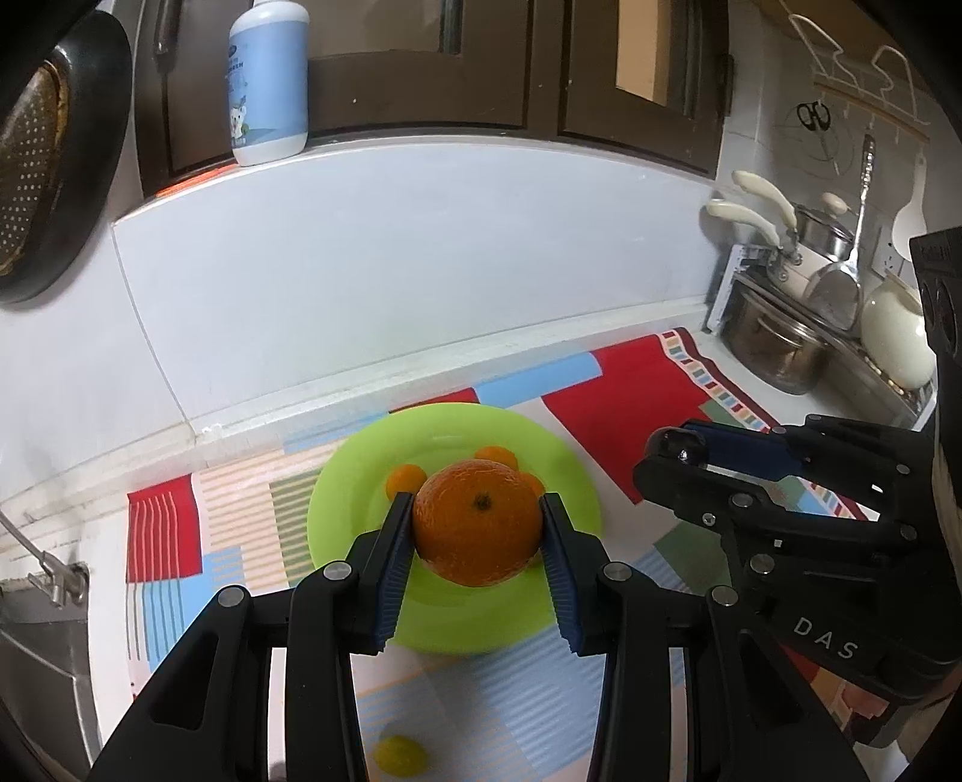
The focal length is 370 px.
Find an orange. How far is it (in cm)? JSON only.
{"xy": [475, 511], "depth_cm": 9.5}
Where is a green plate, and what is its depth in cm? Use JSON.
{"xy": [445, 617], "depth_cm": 20.5}
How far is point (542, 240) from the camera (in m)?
0.317
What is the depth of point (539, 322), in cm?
38.5
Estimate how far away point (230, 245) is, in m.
0.196
